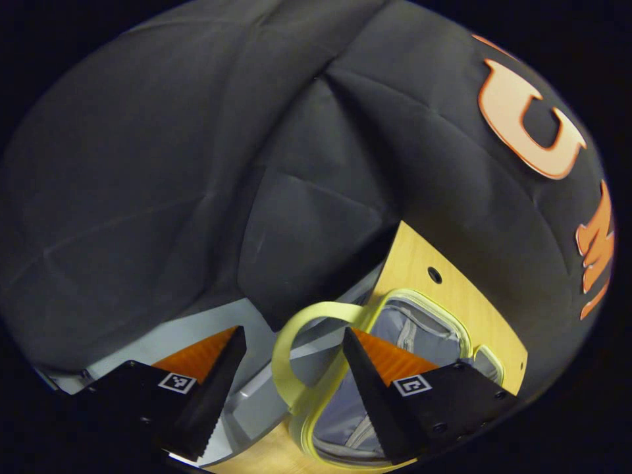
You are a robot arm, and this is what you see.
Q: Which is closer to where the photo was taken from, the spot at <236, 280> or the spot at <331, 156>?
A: the spot at <331, 156>
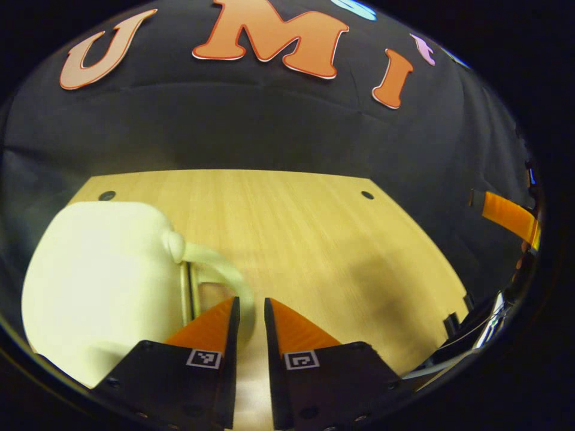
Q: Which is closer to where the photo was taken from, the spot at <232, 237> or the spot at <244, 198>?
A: the spot at <232, 237>
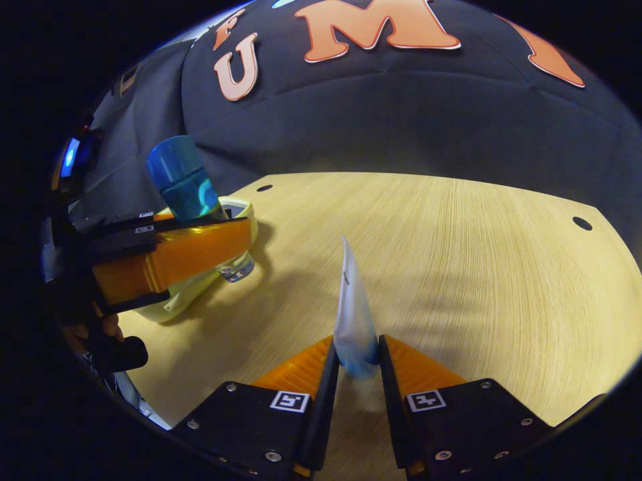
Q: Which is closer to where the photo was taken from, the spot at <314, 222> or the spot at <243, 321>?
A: the spot at <243, 321>
